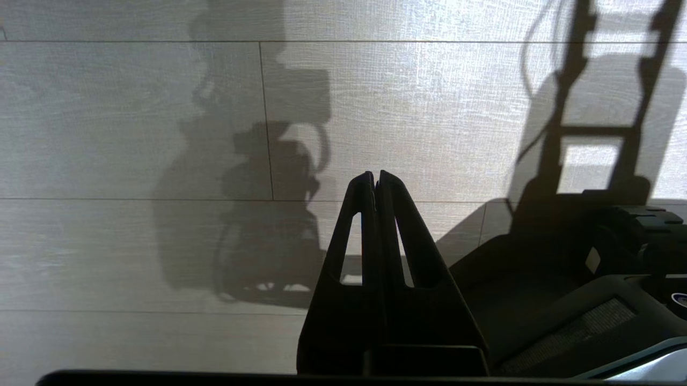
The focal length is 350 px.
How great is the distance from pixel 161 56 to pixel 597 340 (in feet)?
1.628

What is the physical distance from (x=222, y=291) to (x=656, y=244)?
0.529 metres

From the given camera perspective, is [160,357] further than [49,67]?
Yes

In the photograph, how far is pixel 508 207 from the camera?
45.6 centimetres

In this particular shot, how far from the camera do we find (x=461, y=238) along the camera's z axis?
476mm

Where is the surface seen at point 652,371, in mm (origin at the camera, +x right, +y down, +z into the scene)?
(210, 120, 240)

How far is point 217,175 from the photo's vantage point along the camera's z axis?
1.467ft

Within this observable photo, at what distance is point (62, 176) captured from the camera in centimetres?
45.6

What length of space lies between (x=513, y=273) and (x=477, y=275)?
1.96 inches

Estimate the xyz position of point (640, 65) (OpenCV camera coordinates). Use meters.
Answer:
(0.323, -0.143, 0.383)

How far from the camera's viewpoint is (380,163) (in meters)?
0.437

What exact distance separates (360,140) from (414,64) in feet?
0.342

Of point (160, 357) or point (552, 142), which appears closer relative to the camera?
point (552, 142)

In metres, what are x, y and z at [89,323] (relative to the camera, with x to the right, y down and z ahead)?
(-0.410, 0.205, 0.559)

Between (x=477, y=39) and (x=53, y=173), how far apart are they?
54.8 cm

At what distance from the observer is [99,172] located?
0.452m

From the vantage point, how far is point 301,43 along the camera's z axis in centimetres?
38.3

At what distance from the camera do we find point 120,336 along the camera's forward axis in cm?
56.8

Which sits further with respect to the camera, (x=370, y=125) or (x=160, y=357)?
(x=160, y=357)

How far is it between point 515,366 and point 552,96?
11.54 inches

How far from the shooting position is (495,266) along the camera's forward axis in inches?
19.42
